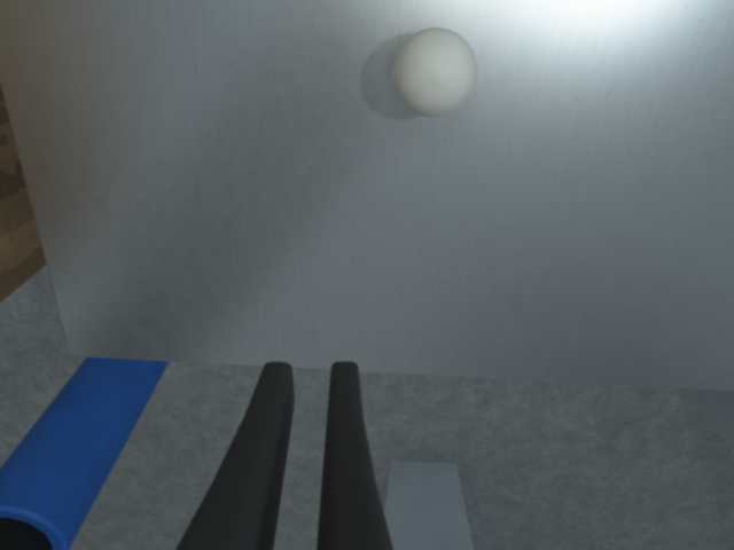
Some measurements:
camera depth of the point at (559, 41) - 27.3 cm
camera proximity the point at (481, 417) vs the point at (338, 234) - the point at (338, 234)
camera-to-point at (664, 427) distance - 165.2 cm
